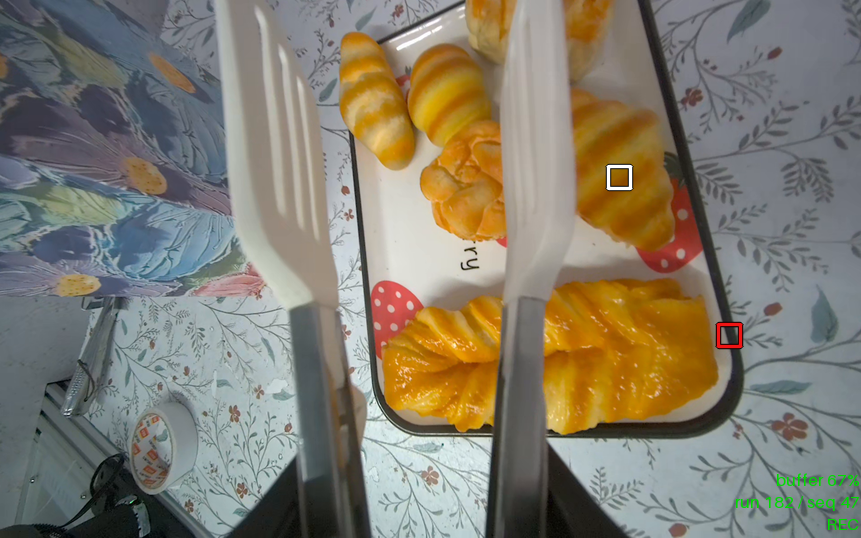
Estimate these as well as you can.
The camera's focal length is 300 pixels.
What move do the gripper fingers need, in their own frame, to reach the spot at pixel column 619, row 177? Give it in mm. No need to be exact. Approximately 128 mm to the right, 45 mm up and 136 mm forward.
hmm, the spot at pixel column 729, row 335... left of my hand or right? I'm going with right.
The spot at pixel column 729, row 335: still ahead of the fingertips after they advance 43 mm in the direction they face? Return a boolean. true
